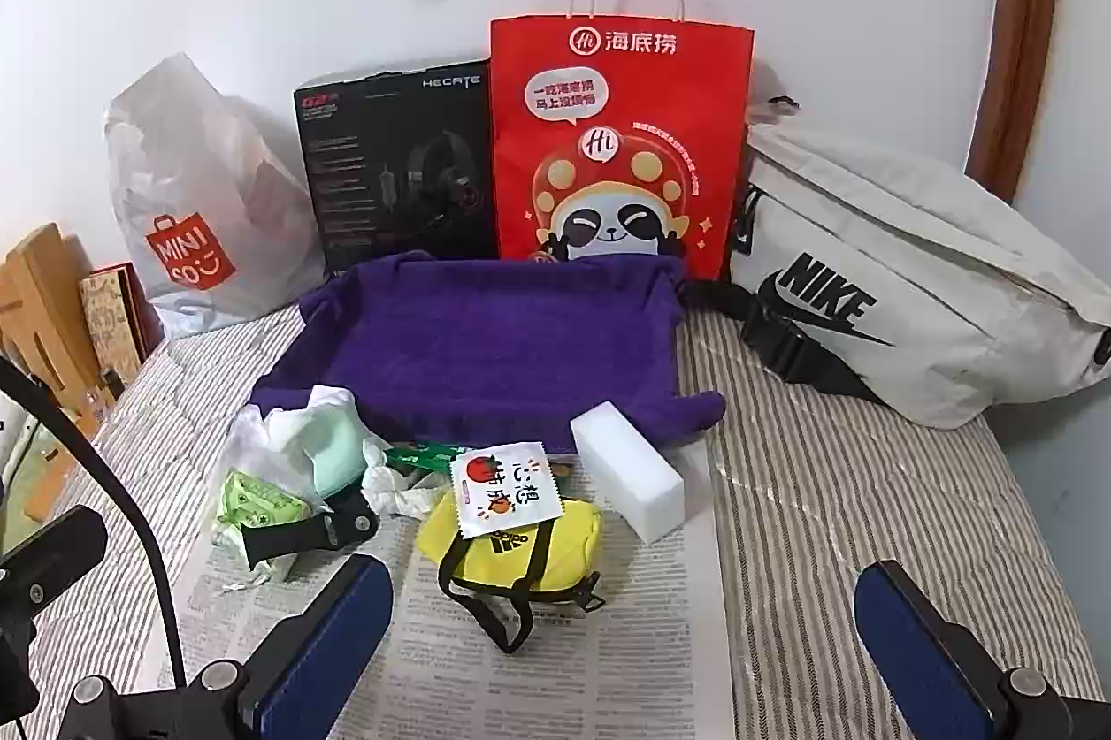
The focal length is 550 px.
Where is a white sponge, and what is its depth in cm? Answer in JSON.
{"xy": [624, 468], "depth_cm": 31.5}
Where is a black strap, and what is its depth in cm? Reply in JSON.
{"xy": [792, 356], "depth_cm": 45.1}
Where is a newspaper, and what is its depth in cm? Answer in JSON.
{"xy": [610, 723], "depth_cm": 24.6}
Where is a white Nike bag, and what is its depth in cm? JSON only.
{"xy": [880, 256], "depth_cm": 39.3}
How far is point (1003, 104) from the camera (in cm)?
45.1
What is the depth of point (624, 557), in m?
0.327
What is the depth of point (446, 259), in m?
0.540
